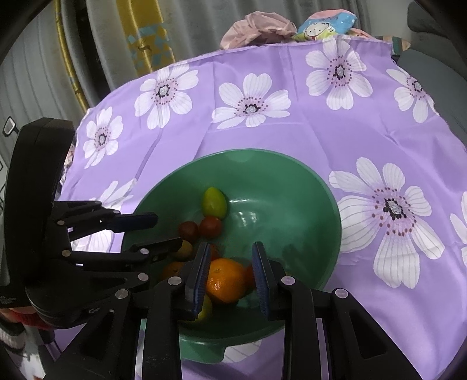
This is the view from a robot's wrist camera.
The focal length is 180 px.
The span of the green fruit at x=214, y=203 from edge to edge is 3.3 cm.
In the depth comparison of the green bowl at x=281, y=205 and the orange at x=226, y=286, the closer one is the orange.
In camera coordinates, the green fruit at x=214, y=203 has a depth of 23.0 cm.
